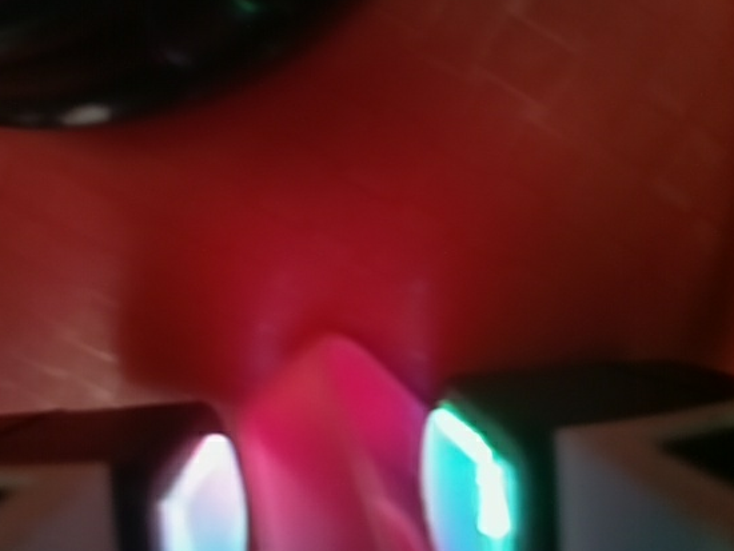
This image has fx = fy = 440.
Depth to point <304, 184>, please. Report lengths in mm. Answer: 67
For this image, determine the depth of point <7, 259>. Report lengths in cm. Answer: 6.6
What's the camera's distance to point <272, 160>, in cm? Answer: 6.6
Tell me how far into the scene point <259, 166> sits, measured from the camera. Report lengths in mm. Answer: 66
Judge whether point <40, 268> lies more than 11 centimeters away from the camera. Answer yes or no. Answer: no
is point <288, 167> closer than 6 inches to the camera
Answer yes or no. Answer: yes
